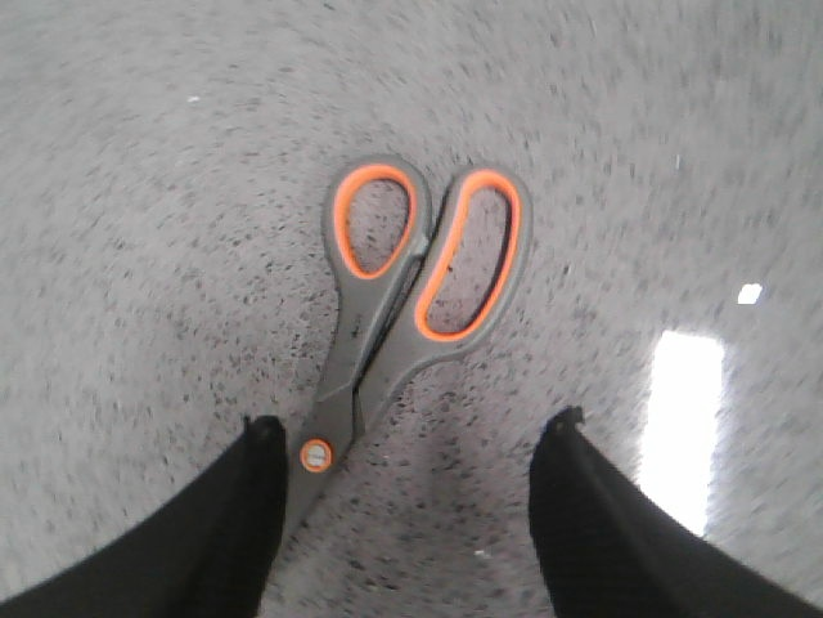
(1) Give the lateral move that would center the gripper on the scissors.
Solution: Left 0.8 cm
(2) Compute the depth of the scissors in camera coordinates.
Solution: 22.2 cm
